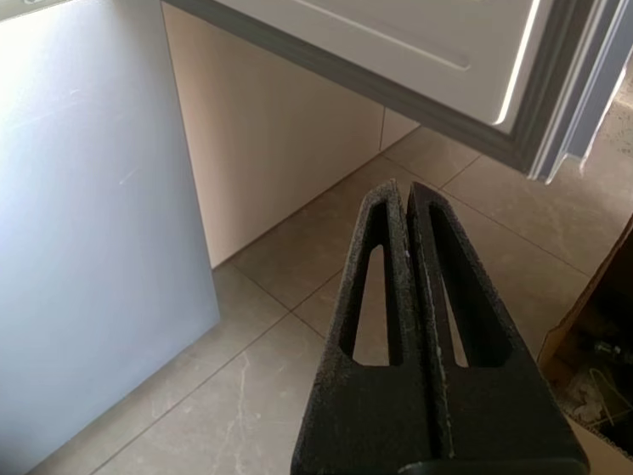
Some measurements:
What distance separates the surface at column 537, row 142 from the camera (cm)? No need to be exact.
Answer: 39 cm
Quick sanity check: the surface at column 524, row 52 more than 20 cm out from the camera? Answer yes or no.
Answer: yes
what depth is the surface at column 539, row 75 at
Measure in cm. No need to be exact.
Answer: 36 cm
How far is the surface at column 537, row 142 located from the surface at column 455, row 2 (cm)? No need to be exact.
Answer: 12 cm
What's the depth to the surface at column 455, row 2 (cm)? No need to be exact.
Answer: 37 cm
